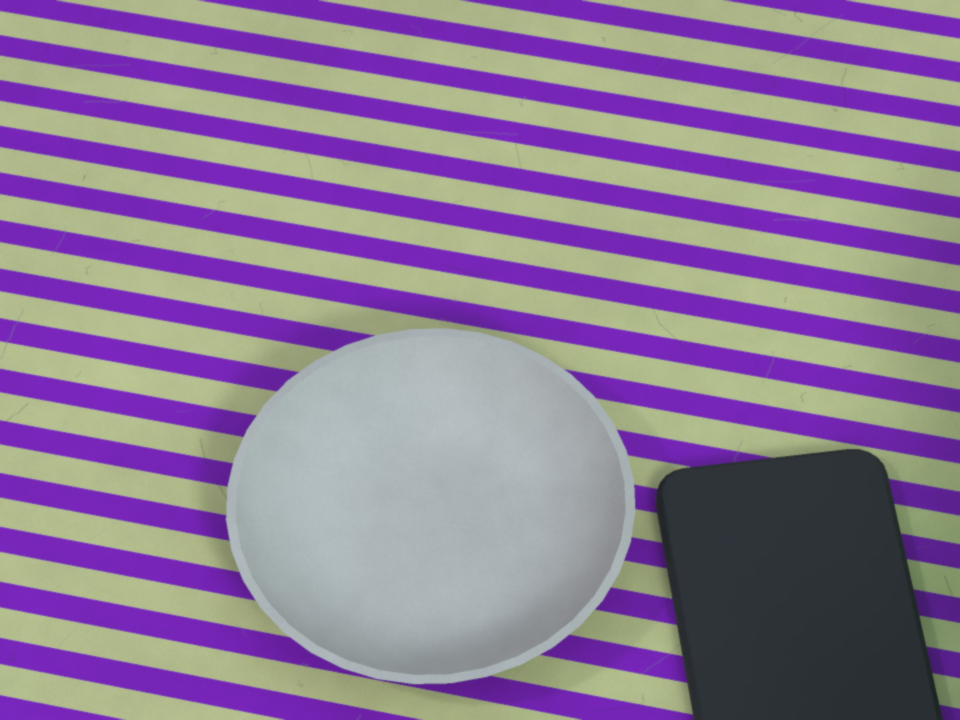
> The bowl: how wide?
126mm.
